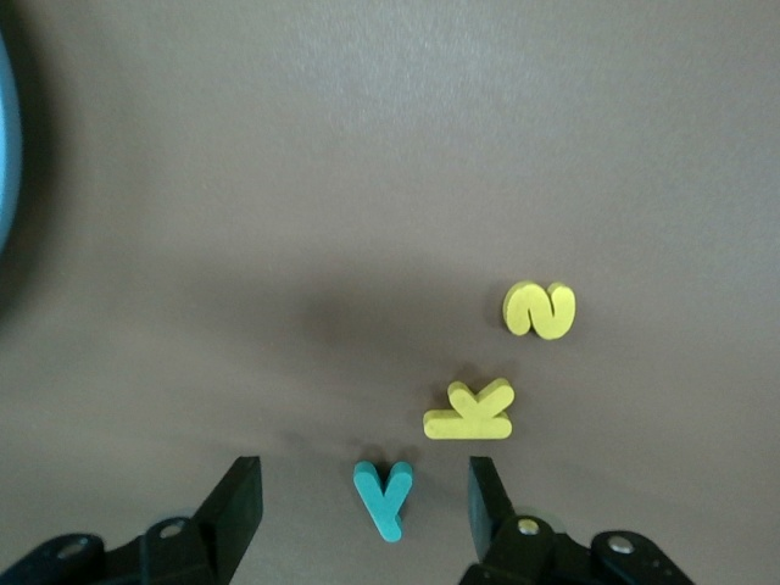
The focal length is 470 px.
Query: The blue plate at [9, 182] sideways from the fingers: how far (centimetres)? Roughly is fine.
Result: left: 11 centimetres
